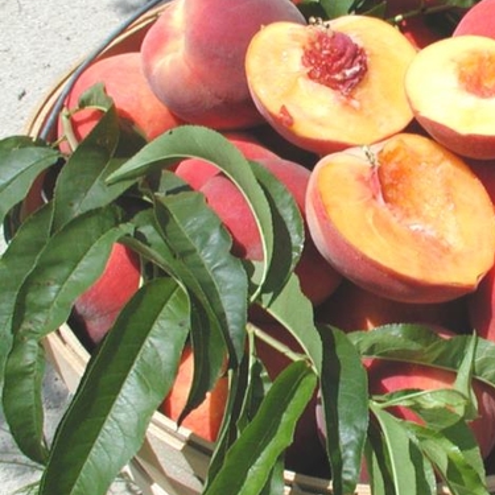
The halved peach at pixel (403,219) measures 7.0 centimeters across.
